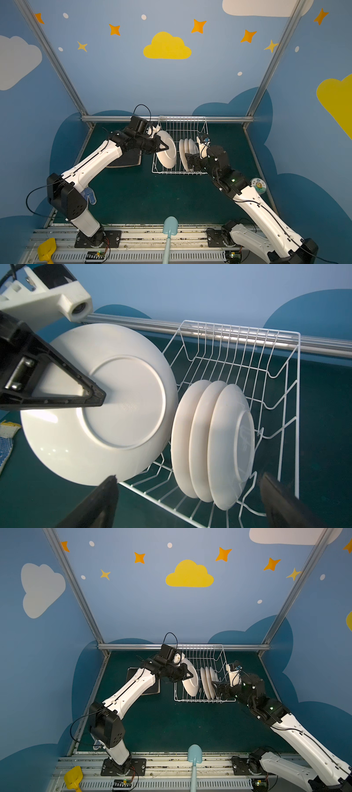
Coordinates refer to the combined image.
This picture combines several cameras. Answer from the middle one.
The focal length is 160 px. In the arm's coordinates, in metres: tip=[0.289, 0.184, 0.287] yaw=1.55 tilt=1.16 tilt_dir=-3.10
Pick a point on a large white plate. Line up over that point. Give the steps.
Large white plate: pixel (125, 414)
Going straight down, the gripper lands at: (202, 514)
Gap right in the image ≈ -0.079 m
Gap up in the image ≈ 0.080 m
Image right, in the arm's axes = (cos(yaw), sin(yaw)) = (cos(1.55), sin(1.55)) = (0.021, 1.000)
Image up, in the arm's axes = (-sin(yaw), cos(yaw)) = (-1.000, 0.021)
Move = gap right × image right + gap up × image up = -0.079 × (0.021, 1.000) + 0.080 × (-1.000, 0.021) = (-0.082, -0.077) m
Goal = tip + move = (0.289, 0.184) + (-0.082, -0.077) = (0.207, 0.107) m
Distance to move = √((-0.082)² + (-0.077)²) = 0.112 m
Lined up already (within 0.02 m)? 0.112 ≥ 0.02, so no
